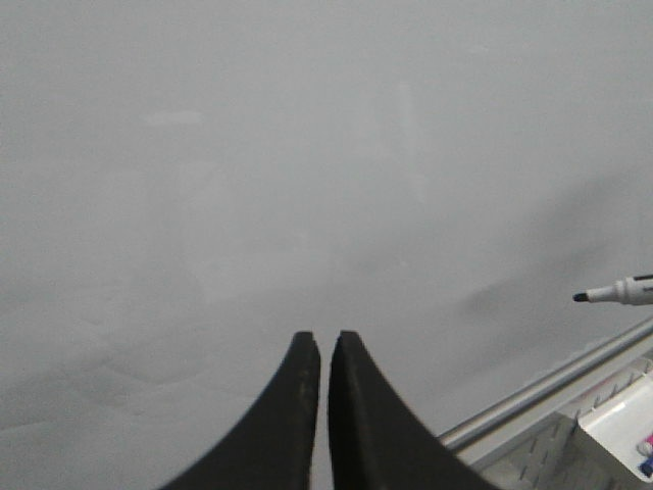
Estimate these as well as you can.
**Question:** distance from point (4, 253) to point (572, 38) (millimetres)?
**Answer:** 288mm.

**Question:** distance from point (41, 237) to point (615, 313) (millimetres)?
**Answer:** 492mm.

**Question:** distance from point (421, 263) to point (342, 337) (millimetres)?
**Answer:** 182mm.

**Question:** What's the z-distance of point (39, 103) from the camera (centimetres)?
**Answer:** 15.1cm.

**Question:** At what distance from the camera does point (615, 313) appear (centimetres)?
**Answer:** 48.3cm.

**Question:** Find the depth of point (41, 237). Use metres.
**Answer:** 0.166m.

